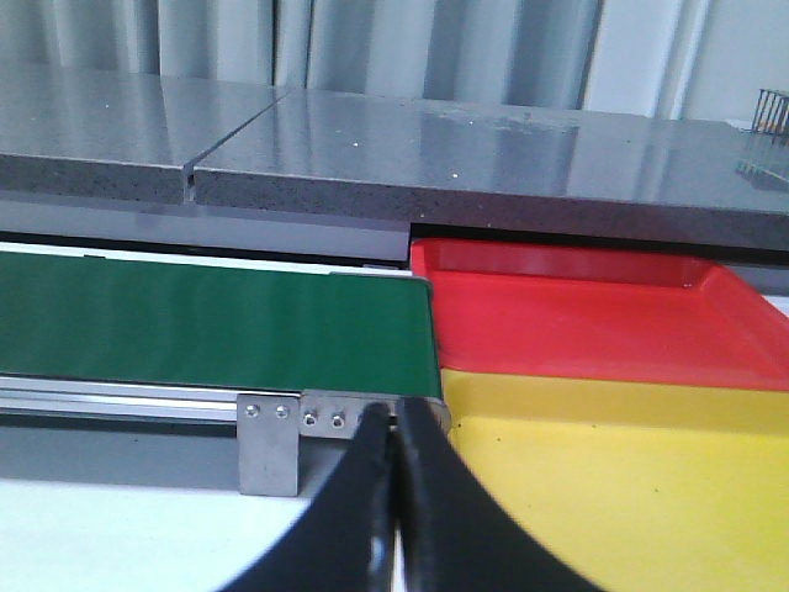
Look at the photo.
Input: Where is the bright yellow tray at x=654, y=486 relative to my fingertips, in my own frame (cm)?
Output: 15.5 cm right, 17.5 cm down, 20.7 cm forward
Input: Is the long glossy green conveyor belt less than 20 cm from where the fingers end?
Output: No
